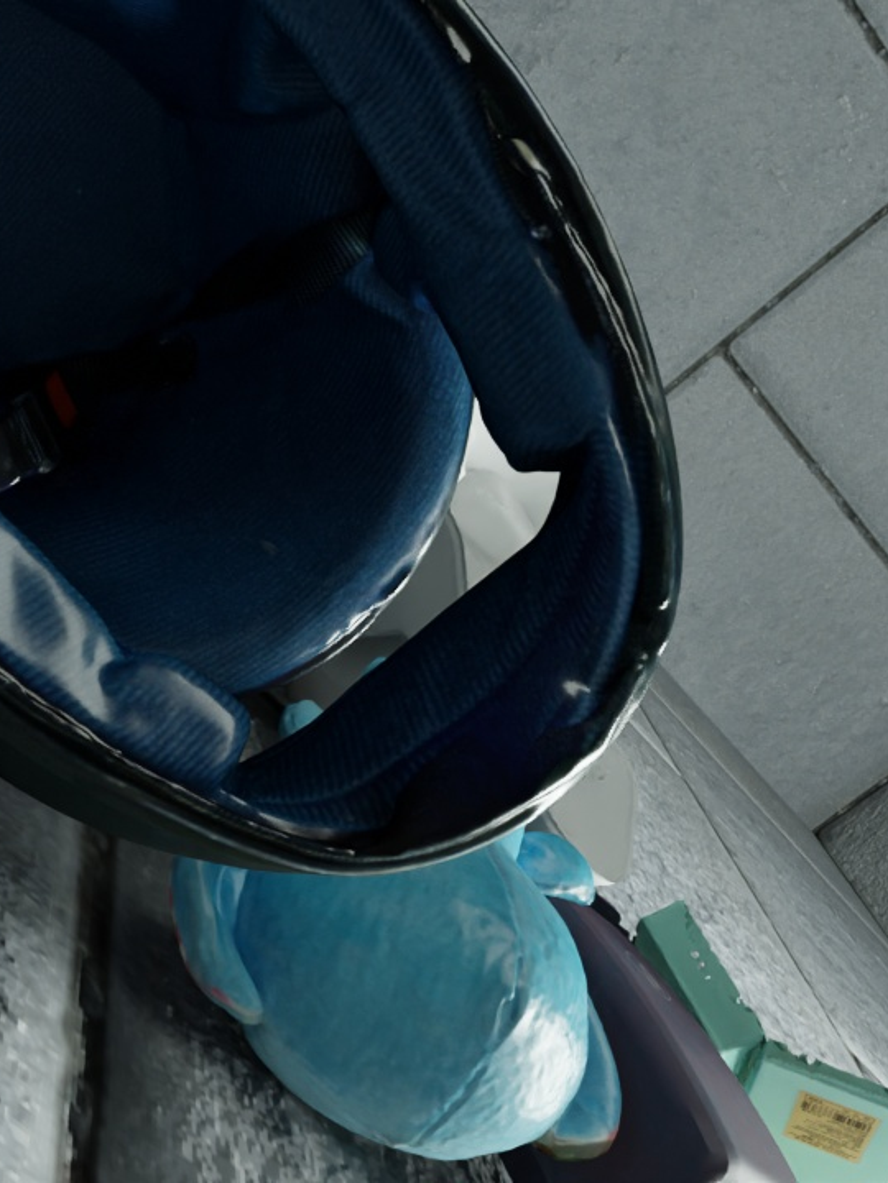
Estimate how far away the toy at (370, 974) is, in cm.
51.3
